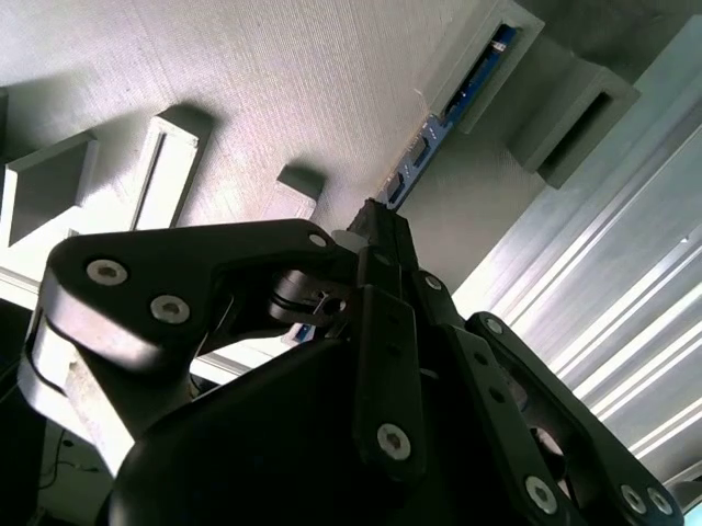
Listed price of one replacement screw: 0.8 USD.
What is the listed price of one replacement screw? 0.8 USD
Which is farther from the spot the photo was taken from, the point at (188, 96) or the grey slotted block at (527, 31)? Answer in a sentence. Given the point at (188, 96) and the grey slotted block at (527, 31), the farther one from the lens is the point at (188, 96).
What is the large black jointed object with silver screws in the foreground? It is a robotic gripper.
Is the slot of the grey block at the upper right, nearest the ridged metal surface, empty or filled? The slot is empty.
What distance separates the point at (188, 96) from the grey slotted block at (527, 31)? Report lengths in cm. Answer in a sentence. The vector from the point at (188, 96) to the grey slotted block at (527, 31) has a length of 11.4 centimetres.
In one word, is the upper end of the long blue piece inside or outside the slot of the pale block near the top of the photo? Inside
